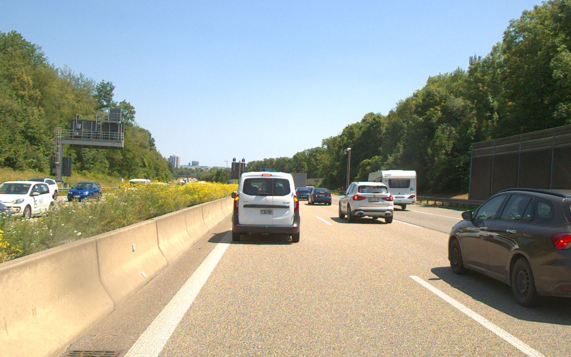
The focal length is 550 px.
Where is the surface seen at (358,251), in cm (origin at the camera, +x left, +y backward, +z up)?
(-169, -1268, -162)

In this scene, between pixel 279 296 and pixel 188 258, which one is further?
pixel 188 258

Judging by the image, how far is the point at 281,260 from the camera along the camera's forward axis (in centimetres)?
1106

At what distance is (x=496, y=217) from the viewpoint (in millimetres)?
8716

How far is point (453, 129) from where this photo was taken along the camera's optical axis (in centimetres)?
7100

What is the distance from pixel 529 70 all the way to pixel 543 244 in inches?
1632

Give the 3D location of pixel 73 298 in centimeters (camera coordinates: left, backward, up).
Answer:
(212, -547, -114)

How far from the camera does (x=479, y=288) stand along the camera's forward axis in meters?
8.24

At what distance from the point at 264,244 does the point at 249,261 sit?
3.13m

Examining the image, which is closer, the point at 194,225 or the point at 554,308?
the point at 554,308

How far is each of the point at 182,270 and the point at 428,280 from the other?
421cm

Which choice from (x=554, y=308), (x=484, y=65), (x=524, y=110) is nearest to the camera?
(x=554, y=308)

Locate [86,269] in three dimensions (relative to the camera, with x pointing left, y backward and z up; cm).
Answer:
(218, -596, -94)

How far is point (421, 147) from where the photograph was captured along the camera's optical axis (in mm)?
74317

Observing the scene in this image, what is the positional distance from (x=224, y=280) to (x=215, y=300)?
57.1 inches

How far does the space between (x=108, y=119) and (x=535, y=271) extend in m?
69.6

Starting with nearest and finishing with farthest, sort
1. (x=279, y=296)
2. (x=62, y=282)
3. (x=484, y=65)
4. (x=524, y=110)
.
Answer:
(x=62, y=282), (x=279, y=296), (x=524, y=110), (x=484, y=65)

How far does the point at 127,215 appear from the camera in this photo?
10307 mm

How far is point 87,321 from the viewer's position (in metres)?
5.47

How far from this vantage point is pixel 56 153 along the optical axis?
69.7m

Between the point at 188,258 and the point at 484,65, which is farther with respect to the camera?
the point at 484,65

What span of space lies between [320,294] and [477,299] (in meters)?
2.13

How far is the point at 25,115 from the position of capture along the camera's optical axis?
78.8 meters
